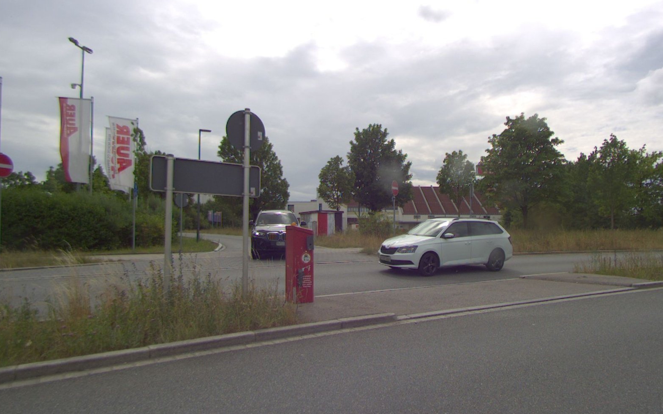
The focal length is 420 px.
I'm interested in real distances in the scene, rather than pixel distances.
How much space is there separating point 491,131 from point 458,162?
26.5ft

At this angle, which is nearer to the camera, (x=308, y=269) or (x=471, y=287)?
(x=308, y=269)

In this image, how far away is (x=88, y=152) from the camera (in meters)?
21.3

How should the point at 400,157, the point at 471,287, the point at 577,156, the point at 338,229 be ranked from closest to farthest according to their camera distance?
the point at 471,287 < the point at 338,229 < the point at 400,157 < the point at 577,156

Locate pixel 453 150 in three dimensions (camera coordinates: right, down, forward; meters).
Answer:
(11.04, -4.91, 37.04)

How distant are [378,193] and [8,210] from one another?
3325 cm

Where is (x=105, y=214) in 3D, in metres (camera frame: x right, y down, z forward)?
(-9.51, 0.32, 17.94)

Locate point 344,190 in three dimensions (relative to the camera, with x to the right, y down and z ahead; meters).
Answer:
(1.27, -1.47, 40.11)

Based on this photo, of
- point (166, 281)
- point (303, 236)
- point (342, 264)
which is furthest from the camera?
point (342, 264)

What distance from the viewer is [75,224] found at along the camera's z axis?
1702cm

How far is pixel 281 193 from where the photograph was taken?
51915 millimetres

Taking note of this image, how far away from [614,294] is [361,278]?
5.02m

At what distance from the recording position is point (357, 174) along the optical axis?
150 feet

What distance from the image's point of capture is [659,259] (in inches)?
413

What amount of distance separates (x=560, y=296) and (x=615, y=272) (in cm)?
338

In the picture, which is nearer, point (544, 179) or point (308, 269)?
point (308, 269)

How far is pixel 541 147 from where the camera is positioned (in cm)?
3847

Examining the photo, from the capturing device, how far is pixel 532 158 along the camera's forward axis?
38.3m

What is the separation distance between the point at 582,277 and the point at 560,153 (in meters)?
35.3

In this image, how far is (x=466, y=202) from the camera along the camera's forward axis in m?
17.5

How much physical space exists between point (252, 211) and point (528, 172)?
31.5 m

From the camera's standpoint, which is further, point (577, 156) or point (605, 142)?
point (577, 156)

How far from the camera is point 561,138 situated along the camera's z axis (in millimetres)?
39029
